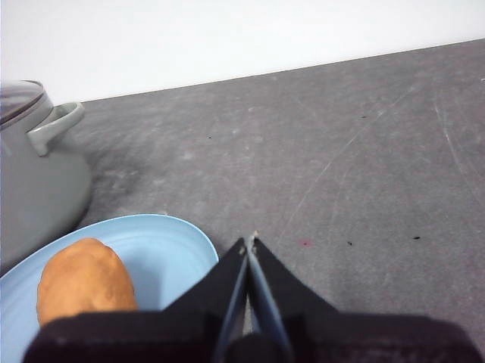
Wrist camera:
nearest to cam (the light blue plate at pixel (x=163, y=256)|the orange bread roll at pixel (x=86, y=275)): The orange bread roll.
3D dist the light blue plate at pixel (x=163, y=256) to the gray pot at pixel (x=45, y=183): 13.0 cm.
